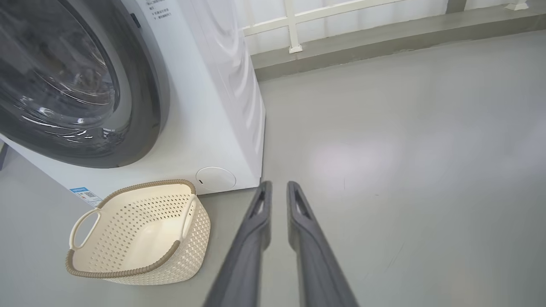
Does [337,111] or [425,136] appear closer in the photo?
[425,136]

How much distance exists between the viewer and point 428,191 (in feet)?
1.50

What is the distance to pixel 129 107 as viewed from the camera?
1.188 feet

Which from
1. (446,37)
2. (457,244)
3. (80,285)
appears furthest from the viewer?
(446,37)

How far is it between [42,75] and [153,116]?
25.3 cm

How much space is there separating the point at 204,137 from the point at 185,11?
0.23 metres

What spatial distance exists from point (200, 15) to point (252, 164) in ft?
1.09

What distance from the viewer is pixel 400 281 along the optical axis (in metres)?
0.35

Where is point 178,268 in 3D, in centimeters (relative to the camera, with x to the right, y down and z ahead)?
(-18.7, 22.7, 40.4)

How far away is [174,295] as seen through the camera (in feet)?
1.42

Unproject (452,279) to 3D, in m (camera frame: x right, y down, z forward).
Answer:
(0.296, 0.209, 0.332)

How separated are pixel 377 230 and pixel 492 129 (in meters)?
0.45

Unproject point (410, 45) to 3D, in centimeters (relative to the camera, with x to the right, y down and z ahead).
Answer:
(68.2, -53.4, 101.3)

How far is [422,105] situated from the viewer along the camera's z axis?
26.82 inches

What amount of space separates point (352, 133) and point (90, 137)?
2.221 ft

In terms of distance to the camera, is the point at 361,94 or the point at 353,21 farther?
the point at 353,21

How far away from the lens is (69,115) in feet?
1.43

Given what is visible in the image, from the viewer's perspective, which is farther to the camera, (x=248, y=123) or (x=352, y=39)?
(x=352, y=39)

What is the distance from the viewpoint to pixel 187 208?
42.1 centimetres

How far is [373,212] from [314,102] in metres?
0.53

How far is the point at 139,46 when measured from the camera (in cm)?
29.1

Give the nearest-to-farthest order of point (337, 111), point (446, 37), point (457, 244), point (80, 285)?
point (457, 244) → point (80, 285) → point (337, 111) → point (446, 37)

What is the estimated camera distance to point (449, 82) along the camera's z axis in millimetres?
735
